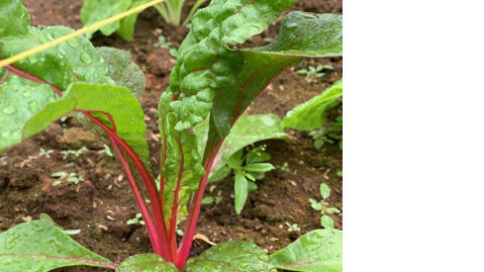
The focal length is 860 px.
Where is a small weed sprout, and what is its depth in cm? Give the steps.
Position in the image: (324, 207)
Opposite edges: (320, 184), (328, 229)
Apparent size = sqrt((328 - 320)^2 + (229 - 184)^2) = 46 px
True size: about 4.0 cm
Depth = focal length * true size / apparent size = 860 * 4.0 / 46 = 74.8 cm
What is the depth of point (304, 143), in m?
0.850
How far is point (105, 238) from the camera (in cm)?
74.4
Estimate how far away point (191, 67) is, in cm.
57.0
